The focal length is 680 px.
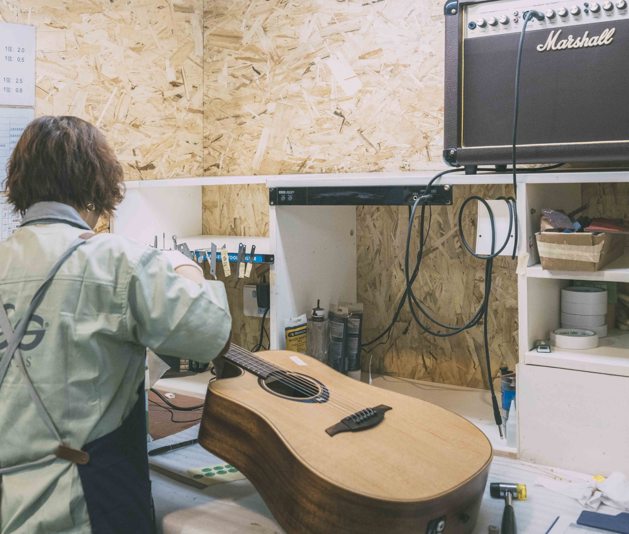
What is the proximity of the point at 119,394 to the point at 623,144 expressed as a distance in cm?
107

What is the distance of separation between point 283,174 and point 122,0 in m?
0.75

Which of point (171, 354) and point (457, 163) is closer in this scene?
point (171, 354)

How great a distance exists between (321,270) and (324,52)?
73cm

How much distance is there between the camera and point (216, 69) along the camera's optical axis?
2463 mm

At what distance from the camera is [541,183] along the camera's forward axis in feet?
4.88

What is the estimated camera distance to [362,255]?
7.10 feet

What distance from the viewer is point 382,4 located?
2047 millimetres

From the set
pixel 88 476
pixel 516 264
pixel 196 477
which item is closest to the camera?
pixel 88 476

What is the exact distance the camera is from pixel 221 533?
119 cm

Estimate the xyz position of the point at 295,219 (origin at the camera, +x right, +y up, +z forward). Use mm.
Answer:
(-52, 135, 1912)

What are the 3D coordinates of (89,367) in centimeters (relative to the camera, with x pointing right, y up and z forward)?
(-37, -17, 115)

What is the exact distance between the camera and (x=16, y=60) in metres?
1.94

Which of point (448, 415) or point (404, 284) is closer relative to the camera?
point (448, 415)

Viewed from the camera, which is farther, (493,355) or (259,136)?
(259,136)

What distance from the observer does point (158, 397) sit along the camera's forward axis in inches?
79.3

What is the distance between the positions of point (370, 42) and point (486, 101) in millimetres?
731

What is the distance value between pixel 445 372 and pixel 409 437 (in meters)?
0.86

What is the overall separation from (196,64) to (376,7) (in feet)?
2.44

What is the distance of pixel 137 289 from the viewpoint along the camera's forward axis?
114 centimetres

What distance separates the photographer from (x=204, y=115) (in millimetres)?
2517

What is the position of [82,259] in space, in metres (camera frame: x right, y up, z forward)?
(-0.39, 0.01, 1.15)

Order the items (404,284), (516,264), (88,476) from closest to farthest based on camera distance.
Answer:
(88,476) → (516,264) → (404,284)
